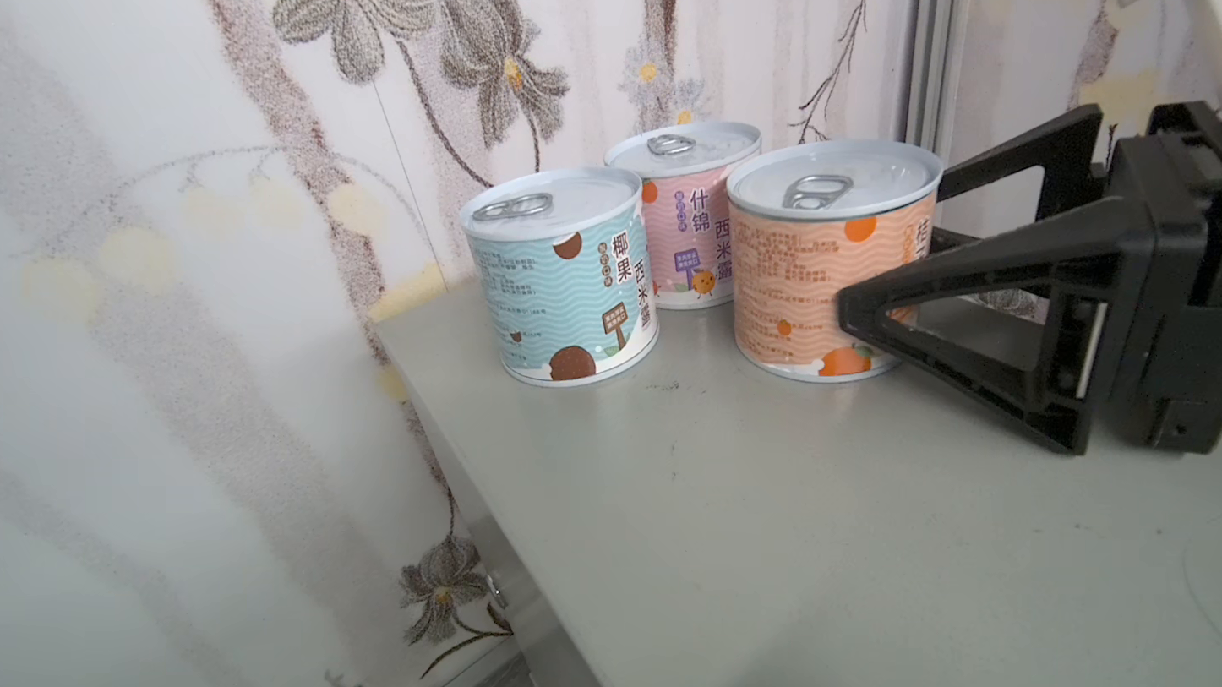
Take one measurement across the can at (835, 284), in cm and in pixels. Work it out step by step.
Physical size ≈ 9.3 cm
Endpoints: (835, 141), (835, 382)
Size in the image = 382 - 141 = 241 px
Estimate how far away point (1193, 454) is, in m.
0.163
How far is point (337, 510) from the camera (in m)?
0.437
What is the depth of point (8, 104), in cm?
26.9
